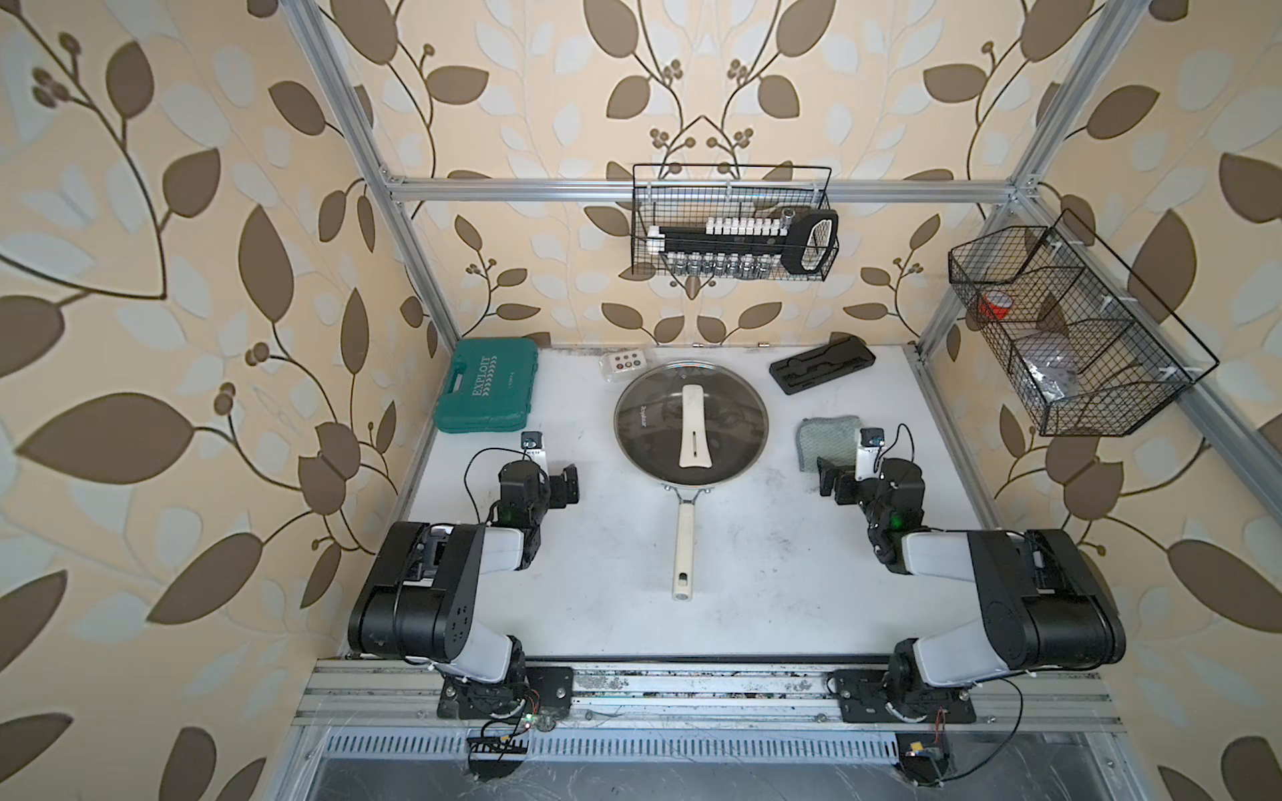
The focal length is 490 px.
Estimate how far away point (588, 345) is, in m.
1.26
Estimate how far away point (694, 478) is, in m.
0.92
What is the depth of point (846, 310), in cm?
117.6
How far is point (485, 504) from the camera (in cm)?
74.9
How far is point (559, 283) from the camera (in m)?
1.12
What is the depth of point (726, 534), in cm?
92.2
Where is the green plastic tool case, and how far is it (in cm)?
(493, 382), 109.2 cm
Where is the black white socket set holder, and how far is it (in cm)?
(722, 248), 86.9 cm
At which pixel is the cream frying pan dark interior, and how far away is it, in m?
(687, 483), 0.880 m
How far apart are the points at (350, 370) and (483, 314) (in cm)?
38.6
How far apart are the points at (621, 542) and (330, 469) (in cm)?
50.6
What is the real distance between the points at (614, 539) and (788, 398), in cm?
50.8
